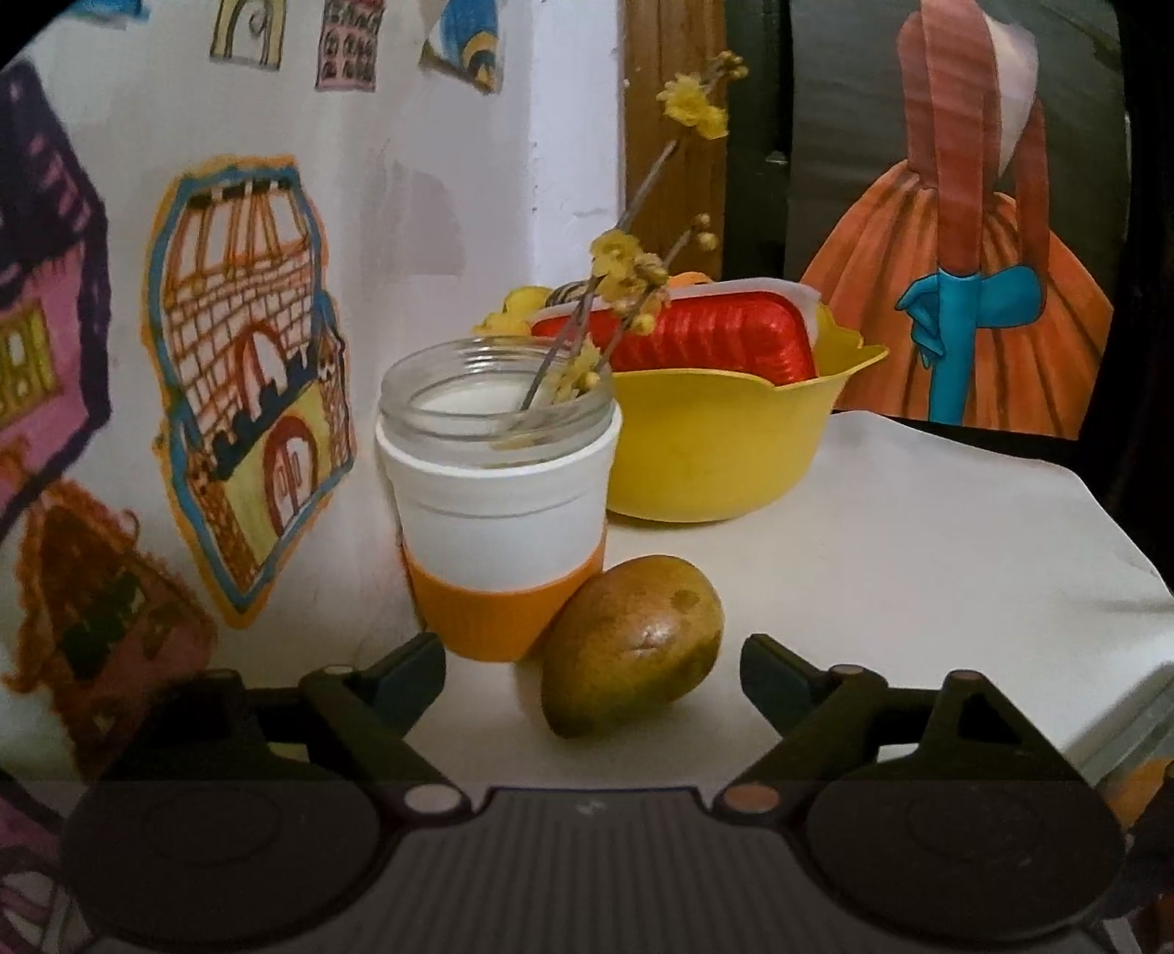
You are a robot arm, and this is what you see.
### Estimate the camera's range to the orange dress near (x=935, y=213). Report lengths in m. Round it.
It's 0.50 meters away.

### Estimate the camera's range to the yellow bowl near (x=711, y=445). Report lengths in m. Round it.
It's 0.23 meters away.

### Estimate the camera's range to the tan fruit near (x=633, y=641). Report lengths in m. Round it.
It's 0.17 meters away.

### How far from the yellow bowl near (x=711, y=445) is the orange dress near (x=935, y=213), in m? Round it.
Roughly 0.57 meters.

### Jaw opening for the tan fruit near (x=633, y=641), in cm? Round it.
About 6 centimeters, judging by the image.

